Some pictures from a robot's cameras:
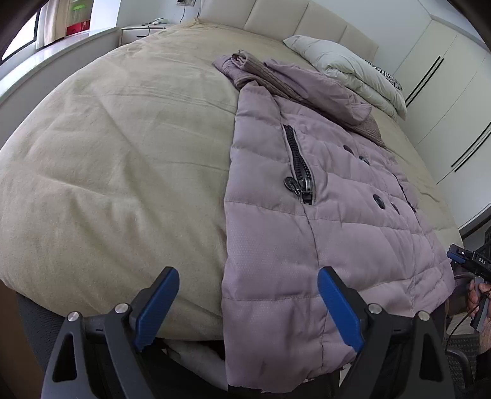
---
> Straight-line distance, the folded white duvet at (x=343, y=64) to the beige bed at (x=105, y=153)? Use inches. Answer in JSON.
{"answer_in": 49.0}
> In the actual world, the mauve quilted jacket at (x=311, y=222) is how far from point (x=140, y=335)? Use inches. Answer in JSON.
{"answer_in": 6.5}
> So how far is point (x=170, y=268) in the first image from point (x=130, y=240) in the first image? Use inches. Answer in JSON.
{"answer_in": 2.1}
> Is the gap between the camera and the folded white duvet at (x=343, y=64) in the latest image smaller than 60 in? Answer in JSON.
{"answer": true}
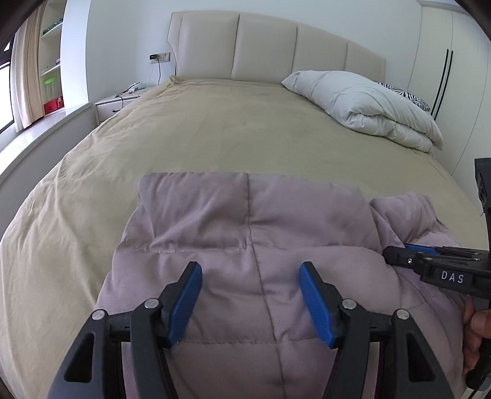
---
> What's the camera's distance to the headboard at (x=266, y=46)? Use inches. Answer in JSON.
{"answer_in": 44.4}
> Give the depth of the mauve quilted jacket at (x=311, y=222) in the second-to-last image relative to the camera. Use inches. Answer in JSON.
{"answer_in": 7.0}
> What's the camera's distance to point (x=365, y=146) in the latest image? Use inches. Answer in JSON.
{"answer_in": 23.1}
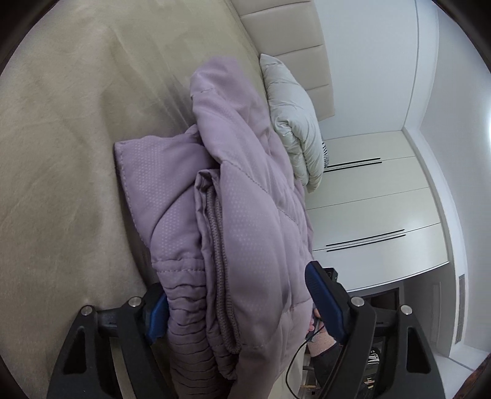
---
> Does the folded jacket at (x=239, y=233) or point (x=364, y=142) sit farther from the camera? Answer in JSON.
{"answer": "point (x=364, y=142)"}
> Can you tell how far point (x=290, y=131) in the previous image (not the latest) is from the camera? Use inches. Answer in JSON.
{"answer_in": 21.8}
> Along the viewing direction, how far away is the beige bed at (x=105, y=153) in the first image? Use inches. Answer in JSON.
{"answer_in": 6.2}
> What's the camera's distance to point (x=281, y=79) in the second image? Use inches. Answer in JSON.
{"answer_in": 50.2}
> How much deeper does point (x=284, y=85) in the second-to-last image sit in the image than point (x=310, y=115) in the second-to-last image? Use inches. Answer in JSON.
{"answer_in": 19.2}
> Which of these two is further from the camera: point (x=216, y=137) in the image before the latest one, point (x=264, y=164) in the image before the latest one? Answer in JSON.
{"answer": "point (x=216, y=137) in the image before the latest one"}
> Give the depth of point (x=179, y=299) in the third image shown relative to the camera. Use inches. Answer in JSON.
{"answer_in": 3.1}
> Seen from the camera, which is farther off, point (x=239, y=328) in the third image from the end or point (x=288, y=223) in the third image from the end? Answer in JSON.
{"answer": "point (x=288, y=223) in the third image from the end"}
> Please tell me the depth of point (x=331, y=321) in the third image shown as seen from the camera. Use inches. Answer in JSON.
{"answer_in": 2.7}
